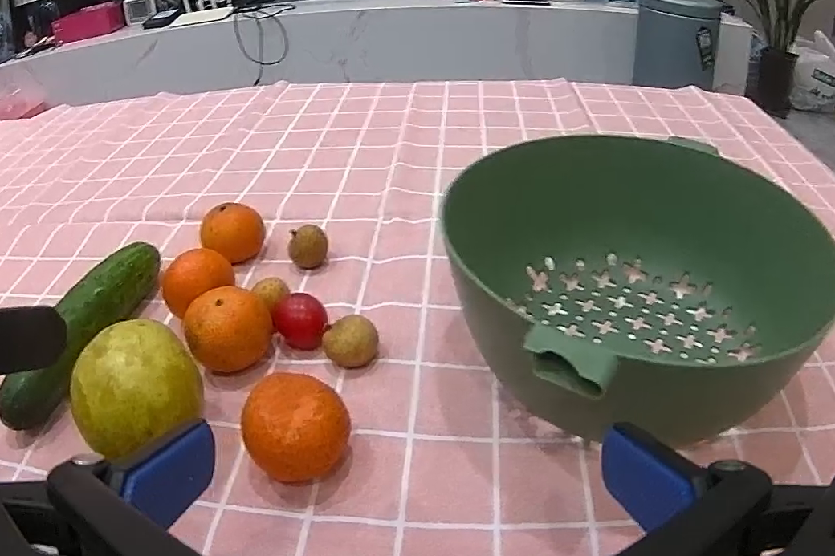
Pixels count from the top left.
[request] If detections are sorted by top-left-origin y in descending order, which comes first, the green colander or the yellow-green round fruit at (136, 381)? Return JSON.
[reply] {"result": "the yellow-green round fruit"}
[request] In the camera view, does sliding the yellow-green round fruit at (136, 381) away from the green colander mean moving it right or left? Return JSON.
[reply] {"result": "left"}
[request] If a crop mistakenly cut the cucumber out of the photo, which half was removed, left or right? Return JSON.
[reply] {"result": "left"}
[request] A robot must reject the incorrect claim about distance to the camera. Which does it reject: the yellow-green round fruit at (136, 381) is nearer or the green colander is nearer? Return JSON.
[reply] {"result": "the green colander is nearer"}
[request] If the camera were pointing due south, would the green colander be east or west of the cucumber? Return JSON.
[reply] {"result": "west"}
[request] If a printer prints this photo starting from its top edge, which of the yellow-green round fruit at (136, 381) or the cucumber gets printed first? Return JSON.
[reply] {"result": "the cucumber"}
